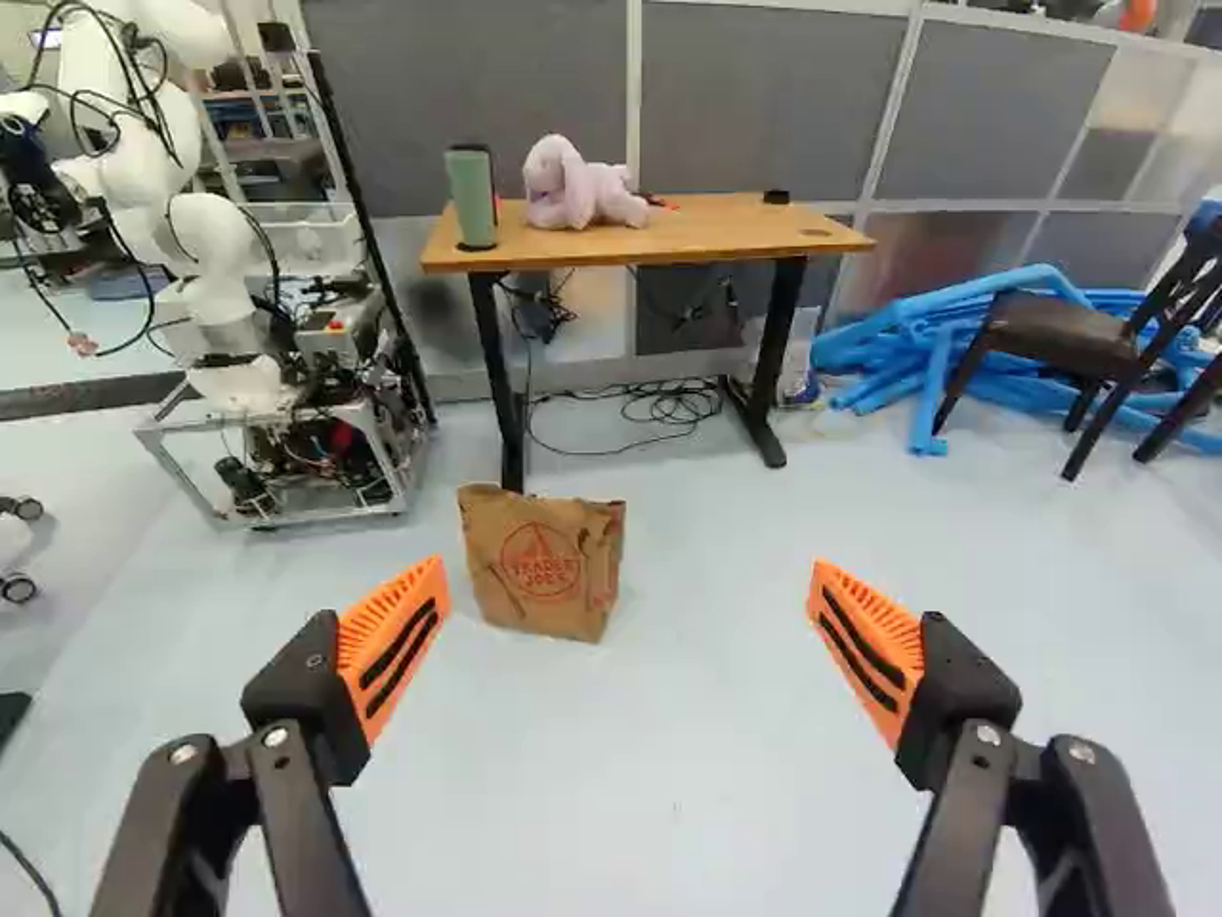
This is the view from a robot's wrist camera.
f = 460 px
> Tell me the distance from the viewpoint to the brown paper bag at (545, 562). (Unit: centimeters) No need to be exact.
102cm.
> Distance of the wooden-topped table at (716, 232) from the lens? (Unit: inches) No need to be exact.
Approximately 45in.
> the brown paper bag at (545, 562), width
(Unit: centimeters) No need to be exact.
Something like 34cm.
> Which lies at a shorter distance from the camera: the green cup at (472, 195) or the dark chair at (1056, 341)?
Closer: the green cup
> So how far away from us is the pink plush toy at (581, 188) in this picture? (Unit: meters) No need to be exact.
That's 1.08m.
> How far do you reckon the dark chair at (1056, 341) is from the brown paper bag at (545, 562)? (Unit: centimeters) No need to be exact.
approx 162cm
